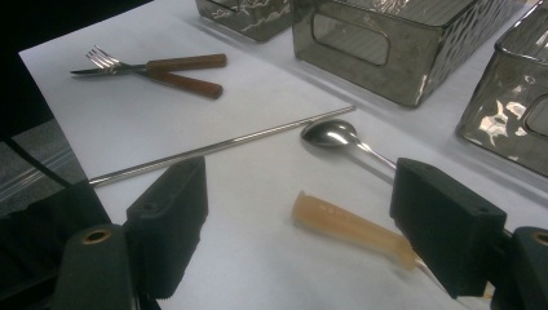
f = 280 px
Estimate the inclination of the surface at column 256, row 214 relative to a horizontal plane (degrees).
roughly 0 deg
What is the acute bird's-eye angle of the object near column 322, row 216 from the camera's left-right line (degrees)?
roughly 27 deg
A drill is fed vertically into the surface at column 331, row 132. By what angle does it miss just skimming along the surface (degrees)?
roughly 81 deg
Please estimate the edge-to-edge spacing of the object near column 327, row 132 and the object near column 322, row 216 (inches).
roughly 2.2 inches
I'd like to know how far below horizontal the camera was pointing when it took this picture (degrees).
roughly 50 deg
